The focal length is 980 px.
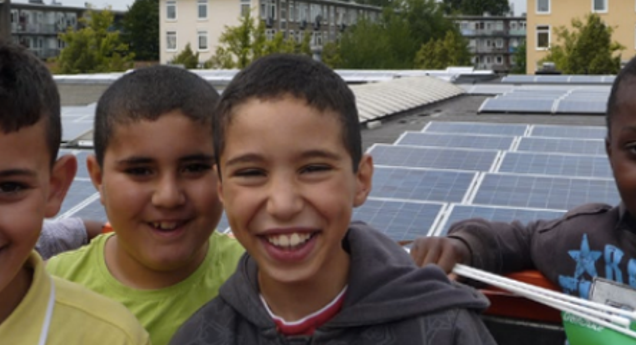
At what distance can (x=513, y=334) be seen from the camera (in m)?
2.94

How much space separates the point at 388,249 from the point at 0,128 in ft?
3.14

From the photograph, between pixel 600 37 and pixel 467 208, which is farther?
pixel 600 37

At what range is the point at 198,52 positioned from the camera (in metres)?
78.5

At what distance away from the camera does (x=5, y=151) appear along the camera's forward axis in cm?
213

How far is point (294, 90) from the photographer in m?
2.29

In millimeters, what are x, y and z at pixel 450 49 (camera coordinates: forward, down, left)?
(67660, -8494, -9144)

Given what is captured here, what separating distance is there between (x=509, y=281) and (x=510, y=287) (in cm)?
2

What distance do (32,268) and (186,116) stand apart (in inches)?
24.9

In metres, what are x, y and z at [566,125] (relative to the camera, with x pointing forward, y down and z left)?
(11.56, -0.56, -2.94)

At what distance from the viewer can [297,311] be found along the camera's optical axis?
7.72 feet

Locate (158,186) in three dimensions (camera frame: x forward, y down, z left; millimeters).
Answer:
(2681, 39, 437)

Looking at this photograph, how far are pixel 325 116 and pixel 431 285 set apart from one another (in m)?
0.47

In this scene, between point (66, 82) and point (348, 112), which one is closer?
point (348, 112)

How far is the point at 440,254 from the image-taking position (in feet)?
8.72

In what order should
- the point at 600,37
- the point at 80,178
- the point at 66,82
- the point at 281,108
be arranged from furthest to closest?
the point at 600,37 → the point at 66,82 → the point at 80,178 → the point at 281,108

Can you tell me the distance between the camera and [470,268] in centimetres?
264

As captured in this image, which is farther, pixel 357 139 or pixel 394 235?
pixel 394 235

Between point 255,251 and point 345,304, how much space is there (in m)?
0.25

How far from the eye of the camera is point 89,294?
235 centimetres

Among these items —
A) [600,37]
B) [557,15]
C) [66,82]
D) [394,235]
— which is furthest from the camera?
[557,15]

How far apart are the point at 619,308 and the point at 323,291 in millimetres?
798

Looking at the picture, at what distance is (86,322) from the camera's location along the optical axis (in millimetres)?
2263
